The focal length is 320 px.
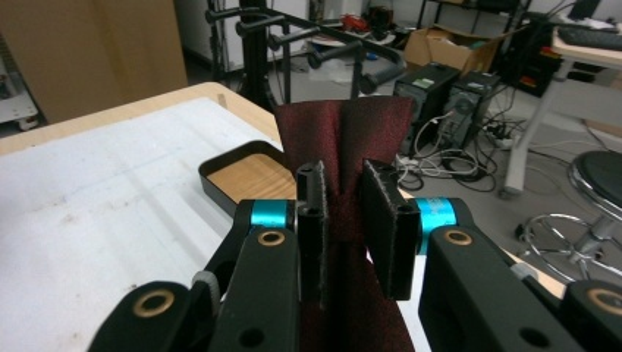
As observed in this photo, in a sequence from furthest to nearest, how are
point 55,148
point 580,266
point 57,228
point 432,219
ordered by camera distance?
point 580,266, point 55,148, point 57,228, point 432,219

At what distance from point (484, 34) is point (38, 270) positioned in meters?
3.356

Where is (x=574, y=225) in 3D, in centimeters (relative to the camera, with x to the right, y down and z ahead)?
(104.4, 19.7, 125.2)

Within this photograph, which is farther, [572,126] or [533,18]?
[533,18]

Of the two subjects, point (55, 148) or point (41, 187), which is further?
point (55, 148)

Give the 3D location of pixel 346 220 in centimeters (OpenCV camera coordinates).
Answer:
(1.1, 1.4, 9.7)

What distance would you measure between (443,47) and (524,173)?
4.080 feet

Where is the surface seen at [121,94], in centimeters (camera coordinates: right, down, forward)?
(-105.4, -45.0, 176.2)

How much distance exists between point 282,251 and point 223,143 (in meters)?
0.432

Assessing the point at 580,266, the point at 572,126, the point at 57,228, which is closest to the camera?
the point at 57,228

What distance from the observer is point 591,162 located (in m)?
0.895

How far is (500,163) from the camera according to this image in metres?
1.637

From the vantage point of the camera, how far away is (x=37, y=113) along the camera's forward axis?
1.646 metres

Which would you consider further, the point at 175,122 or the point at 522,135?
the point at 522,135

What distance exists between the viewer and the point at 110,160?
42.5cm

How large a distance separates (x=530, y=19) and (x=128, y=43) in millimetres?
2672

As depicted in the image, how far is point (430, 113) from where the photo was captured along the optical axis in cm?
154.0

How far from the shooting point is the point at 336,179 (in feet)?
0.334

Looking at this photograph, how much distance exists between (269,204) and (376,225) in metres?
0.029

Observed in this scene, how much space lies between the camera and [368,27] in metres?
2.888

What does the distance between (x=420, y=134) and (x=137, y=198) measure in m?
1.444

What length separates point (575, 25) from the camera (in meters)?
1.173

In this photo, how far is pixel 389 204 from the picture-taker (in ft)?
0.250
